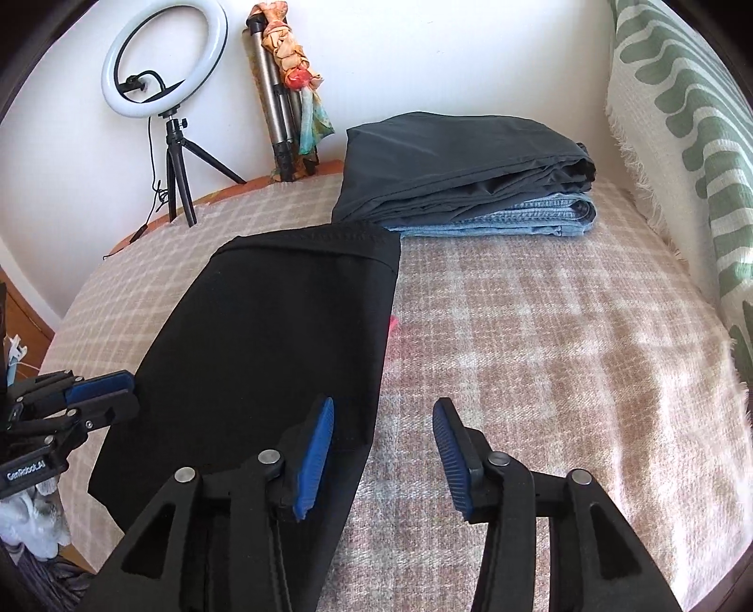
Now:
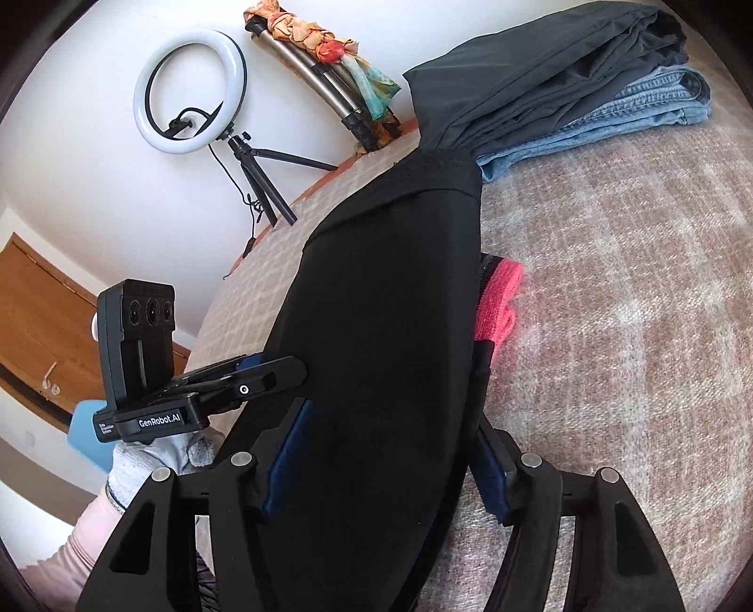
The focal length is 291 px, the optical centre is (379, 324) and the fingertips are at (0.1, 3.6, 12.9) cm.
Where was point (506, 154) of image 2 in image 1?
[404, 230]
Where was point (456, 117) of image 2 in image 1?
[379, 194]
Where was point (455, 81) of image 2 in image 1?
[386, 155]
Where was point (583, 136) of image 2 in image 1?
[468, 230]
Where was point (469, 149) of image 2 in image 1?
[377, 219]
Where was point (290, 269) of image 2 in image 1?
[185, 270]
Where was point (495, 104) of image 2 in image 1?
[412, 194]
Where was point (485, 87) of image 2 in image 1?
[410, 176]
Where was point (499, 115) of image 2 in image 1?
[411, 202]
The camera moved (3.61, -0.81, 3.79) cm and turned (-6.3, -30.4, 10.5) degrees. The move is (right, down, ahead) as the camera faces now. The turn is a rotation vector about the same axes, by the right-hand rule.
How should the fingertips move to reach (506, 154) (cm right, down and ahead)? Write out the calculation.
Match in image 1: (404, 230)
Lens distortion: too large to triangulate
Depth by eye ≈ 14.9 cm
Right of the camera ≈ 8.1 cm
Down from the camera ≈ -10.9 cm
Offset = (right, down, depth) - fingertips = (8.1, -10.9, 14.9) - (0.1, 3.6, 12.9) = (8.0, -14.5, 2.0) cm
Between the fingers? no
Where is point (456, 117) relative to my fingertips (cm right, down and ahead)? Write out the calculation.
Match in image 1: (379, 194)
Lens distortion: too large to triangulate
Depth by eye ≈ 13.3 cm
Right of the camera ≈ 4.5 cm
Down from the camera ≈ -12.1 cm
Offset = (right, down, depth) - fingertips = (4.5, -12.1, 13.3) - (0.1, 3.6, 12.9) = (4.4, -15.7, 0.4) cm
Between the fingers? no
